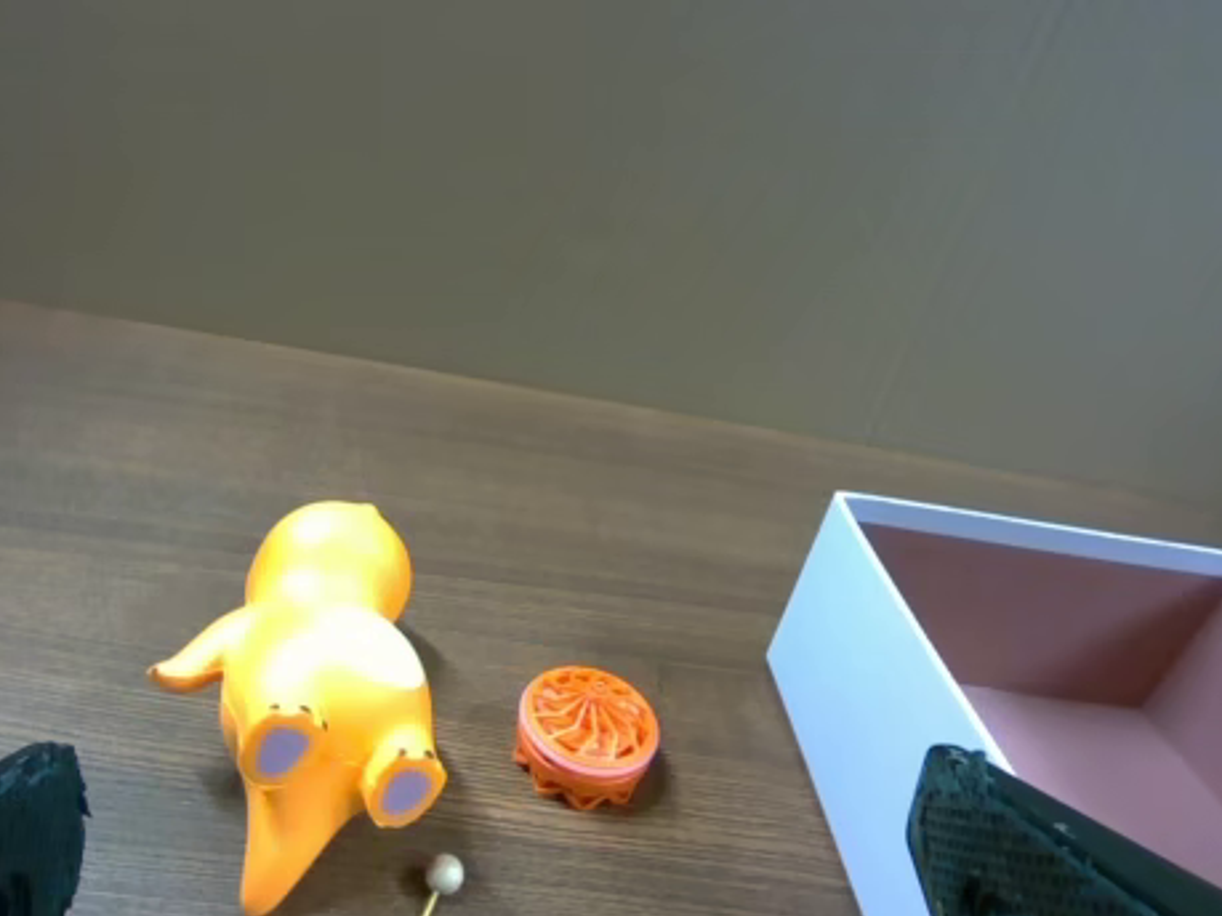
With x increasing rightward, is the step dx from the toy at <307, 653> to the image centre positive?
yes

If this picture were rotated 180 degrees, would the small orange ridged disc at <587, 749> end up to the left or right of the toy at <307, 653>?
left

